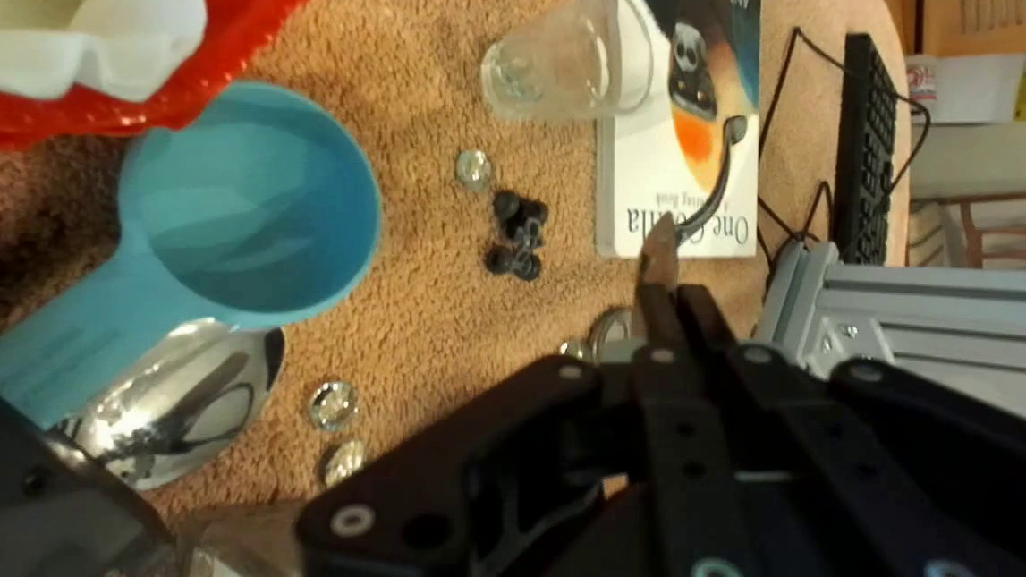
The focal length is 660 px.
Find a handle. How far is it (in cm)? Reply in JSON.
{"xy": [64, 352], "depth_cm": 15.1}
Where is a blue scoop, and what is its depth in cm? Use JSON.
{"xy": [247, 189], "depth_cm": 20.8}
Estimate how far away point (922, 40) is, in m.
2.327
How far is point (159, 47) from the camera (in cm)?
13.4
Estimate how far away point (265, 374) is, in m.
0.198
